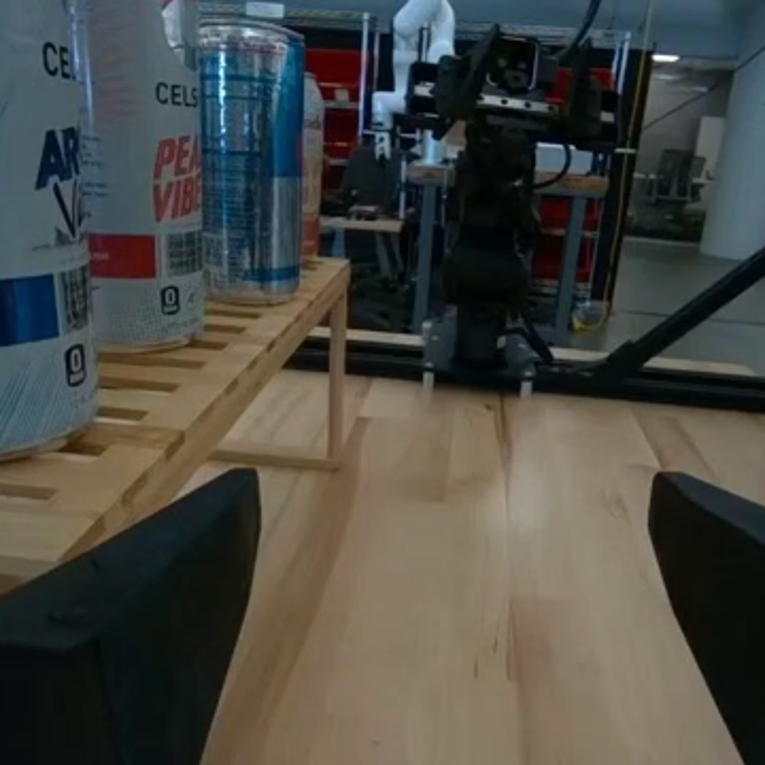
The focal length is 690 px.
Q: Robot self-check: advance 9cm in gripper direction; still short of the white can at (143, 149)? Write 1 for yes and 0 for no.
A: 1
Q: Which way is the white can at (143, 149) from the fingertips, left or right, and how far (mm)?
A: left: 108mm
